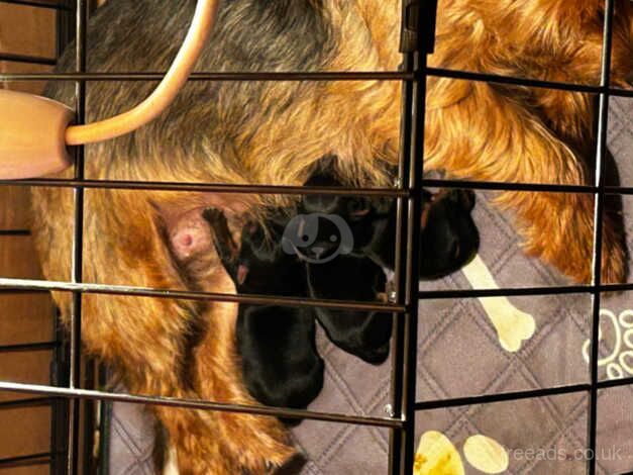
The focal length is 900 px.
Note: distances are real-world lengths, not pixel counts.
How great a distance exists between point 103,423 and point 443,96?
0.67m

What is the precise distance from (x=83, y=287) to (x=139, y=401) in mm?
48

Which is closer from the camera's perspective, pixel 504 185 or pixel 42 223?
pixel 504 185

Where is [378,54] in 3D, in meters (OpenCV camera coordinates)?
(0.07, -0.22, 1.08)

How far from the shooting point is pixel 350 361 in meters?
1.16

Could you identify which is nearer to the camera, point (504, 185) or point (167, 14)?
point (504, 185)

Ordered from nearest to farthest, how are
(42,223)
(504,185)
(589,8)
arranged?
1. (504,185)
2. (589,8)
3. (42,223)

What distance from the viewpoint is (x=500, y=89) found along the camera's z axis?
1074 millimetres

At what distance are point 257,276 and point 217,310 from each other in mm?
75

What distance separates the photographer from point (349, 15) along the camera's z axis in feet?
3.60

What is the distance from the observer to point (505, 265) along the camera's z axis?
43.5 inches

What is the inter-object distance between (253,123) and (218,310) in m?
0.25

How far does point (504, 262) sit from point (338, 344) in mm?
235

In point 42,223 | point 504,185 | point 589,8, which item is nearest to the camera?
point 504,185

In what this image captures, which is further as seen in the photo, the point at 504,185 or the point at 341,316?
the point at 341,316

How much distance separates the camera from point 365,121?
43.1 inches

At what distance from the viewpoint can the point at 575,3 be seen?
1.04 m

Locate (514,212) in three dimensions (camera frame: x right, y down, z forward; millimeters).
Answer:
(244, -31, 1109)

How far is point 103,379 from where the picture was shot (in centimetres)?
126

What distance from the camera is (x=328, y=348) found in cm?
116

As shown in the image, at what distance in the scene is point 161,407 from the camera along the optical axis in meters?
1.22

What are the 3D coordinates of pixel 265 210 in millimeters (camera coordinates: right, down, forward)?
(-67, -35, 1163)

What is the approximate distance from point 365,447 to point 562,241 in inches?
14.6
